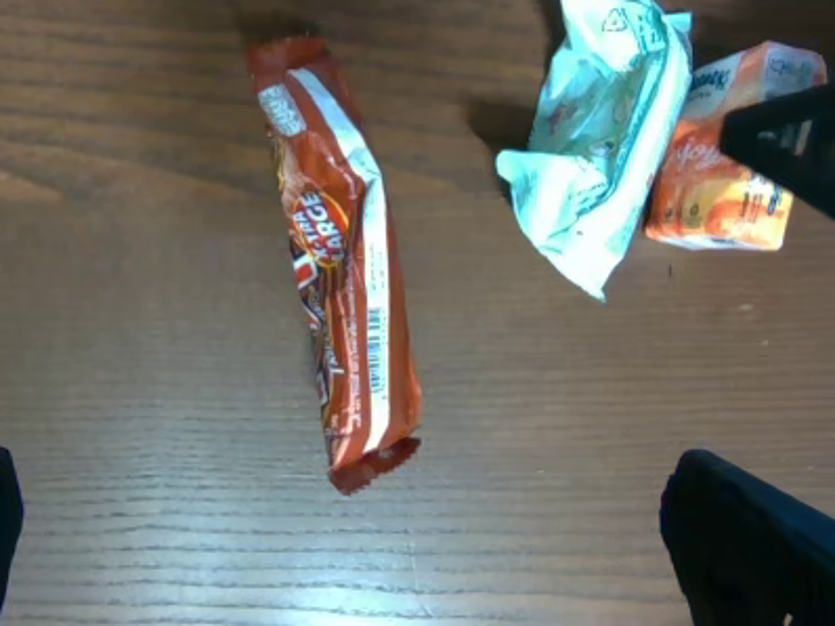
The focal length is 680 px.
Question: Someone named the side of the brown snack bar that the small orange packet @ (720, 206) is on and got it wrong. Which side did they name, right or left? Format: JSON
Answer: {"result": "left"}

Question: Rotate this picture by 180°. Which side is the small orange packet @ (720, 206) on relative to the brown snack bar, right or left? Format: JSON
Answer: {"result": "left"}

